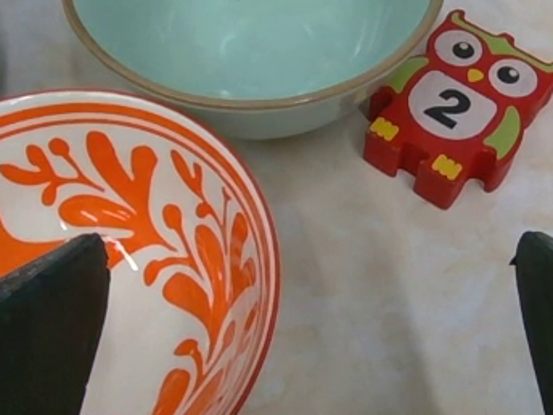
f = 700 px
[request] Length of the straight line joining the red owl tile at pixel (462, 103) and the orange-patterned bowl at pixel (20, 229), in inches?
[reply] 5.9
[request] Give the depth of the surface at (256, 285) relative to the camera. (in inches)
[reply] 6.9
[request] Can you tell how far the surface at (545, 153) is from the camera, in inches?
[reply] 9.8
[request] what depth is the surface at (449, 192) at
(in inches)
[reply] 9.1
